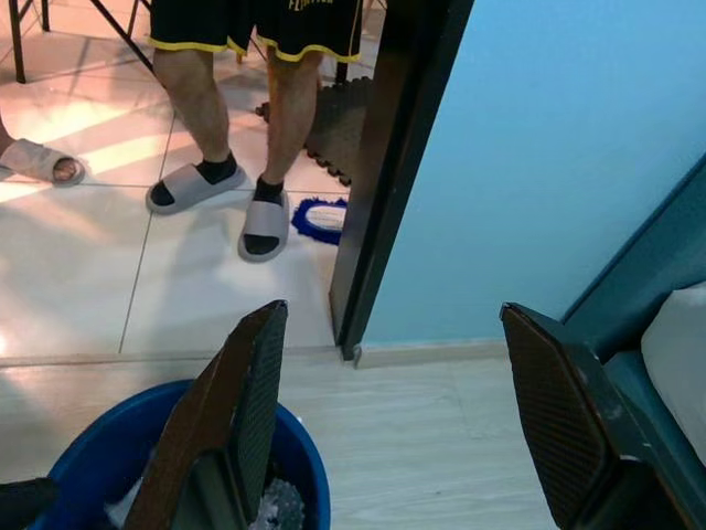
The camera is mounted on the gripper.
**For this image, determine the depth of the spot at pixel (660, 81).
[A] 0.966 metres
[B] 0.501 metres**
B

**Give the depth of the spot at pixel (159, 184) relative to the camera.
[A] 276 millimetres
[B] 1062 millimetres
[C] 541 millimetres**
B

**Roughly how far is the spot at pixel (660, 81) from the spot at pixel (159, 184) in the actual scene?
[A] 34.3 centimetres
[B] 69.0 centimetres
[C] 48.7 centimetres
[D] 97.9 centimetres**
D

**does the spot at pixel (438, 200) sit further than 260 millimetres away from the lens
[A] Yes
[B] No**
A

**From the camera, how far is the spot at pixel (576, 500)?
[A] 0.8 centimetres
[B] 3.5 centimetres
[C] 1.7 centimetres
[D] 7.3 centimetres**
D

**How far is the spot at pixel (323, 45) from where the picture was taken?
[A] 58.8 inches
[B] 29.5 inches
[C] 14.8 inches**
B

